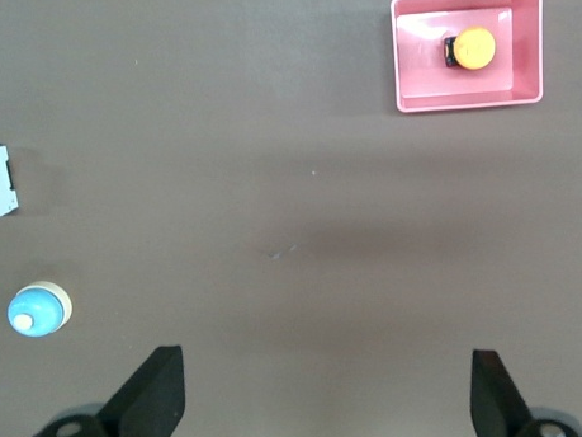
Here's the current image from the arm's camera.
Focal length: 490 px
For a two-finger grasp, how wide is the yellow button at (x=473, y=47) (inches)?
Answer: 1.6
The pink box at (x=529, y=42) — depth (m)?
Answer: 0.497
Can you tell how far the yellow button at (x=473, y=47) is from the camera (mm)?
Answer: 462
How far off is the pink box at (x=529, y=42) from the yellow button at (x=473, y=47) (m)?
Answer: 0.075
